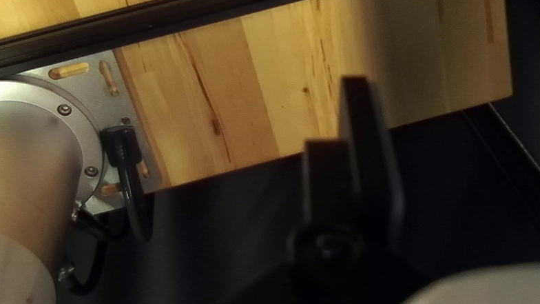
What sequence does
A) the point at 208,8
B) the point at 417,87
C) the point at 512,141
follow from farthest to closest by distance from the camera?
the point at 512,141 > the point at 417,87 > the point at 208,8

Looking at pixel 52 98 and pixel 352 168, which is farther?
pixel 52 98

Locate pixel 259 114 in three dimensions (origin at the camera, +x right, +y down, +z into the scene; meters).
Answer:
(-0.008, -0.029, 0.559)

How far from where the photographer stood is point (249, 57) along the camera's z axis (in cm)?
53.2

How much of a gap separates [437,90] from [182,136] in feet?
0.66

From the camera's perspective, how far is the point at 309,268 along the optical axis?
0.10 meters

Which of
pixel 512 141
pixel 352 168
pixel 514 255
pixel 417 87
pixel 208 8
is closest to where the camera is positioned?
pixel 352 168

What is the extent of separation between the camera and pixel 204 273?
0.79m

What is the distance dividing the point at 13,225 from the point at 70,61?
0.489 ft

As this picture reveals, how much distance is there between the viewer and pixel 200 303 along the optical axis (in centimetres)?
76.1

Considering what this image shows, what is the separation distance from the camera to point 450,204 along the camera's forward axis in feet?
2.65

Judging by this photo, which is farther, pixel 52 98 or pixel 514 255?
pixel 514 255

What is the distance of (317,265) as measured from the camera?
0.330 ft

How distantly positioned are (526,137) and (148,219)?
430mm

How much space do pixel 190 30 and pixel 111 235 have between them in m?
0.19

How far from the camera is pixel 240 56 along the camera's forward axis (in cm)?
53.1

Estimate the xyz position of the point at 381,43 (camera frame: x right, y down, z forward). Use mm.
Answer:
(83, -81, 536)

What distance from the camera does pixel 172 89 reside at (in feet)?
1.77

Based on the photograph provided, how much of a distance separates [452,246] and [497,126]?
0.564ft

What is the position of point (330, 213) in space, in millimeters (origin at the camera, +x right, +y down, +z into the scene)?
(9, 9, 112)

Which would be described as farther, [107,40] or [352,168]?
[107,40]

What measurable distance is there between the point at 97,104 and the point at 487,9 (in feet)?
0.97

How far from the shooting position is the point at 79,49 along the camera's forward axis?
50.5 cm
